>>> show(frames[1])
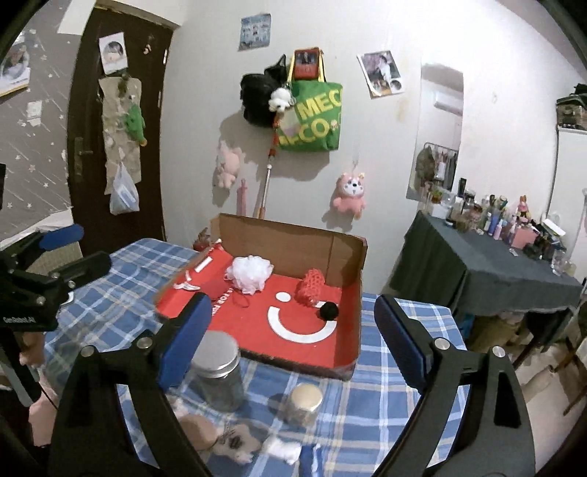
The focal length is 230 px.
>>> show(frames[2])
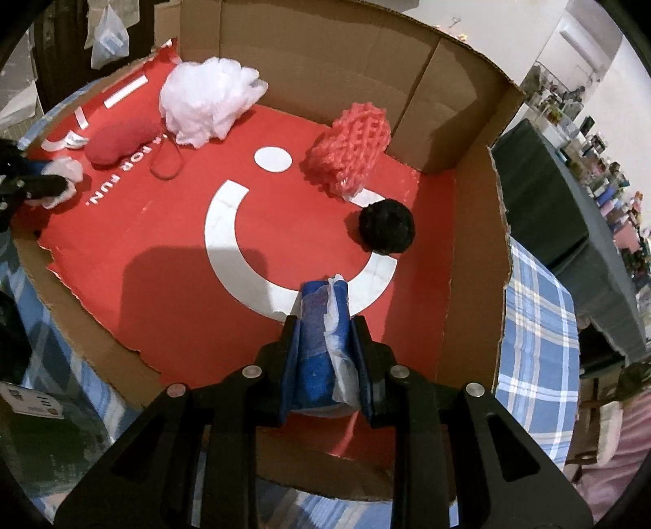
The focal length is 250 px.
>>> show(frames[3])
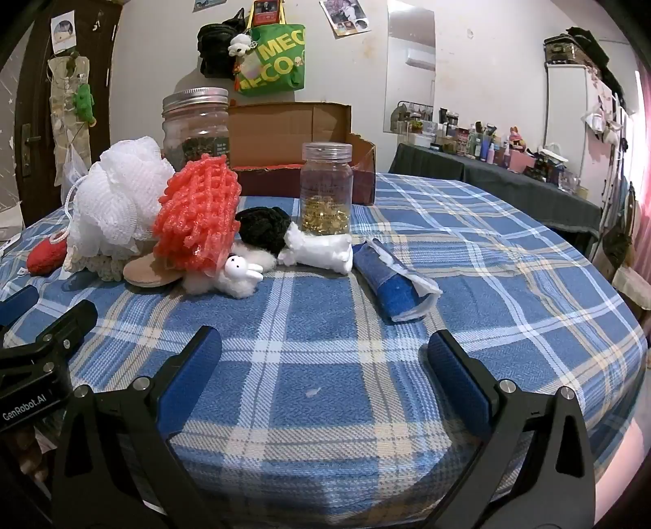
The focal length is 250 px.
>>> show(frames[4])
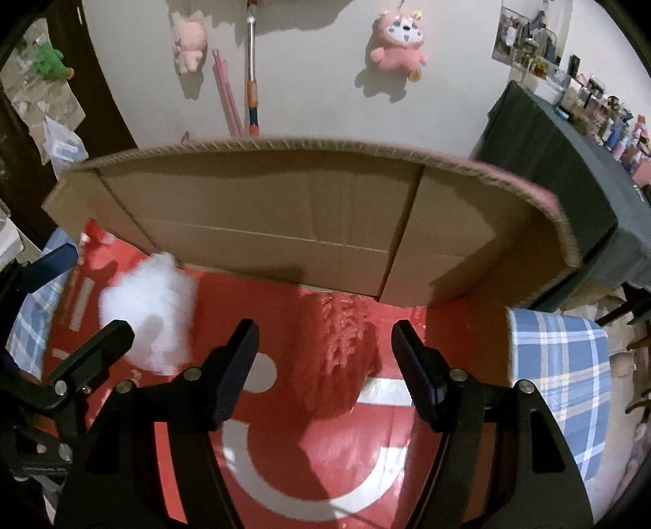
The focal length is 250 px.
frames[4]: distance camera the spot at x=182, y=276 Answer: Roughly 16cm from the viewpoint.
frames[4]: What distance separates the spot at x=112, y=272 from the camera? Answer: About 19cm from the camera.
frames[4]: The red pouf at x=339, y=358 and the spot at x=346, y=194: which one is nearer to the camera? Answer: Pretty sure it's the spot at x=346, y=194.
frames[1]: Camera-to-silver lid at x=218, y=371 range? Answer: 19cm from the camera.
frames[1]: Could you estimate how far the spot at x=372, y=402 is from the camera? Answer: 26cm, roughly.
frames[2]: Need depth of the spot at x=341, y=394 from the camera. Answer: That's 8cm.
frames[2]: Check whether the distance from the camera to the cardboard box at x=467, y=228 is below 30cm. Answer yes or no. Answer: yes
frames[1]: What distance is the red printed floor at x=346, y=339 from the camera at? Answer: It's roughly 36cm from the lens.
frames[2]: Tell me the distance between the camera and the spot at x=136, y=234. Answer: About 14cm from the camera.
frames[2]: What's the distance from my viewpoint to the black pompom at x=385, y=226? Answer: Around 15cm.
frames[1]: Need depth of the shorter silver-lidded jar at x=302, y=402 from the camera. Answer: About 20cm from the camera.
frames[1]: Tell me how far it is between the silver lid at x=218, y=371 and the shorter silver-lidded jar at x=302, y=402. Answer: It comes to 10cm.
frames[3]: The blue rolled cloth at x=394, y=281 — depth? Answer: 13cm.
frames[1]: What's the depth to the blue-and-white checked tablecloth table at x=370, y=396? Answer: I'd estimate 27cm.
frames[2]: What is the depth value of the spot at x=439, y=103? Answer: Depth: 17cm.
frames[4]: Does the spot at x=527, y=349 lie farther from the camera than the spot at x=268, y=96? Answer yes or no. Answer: no
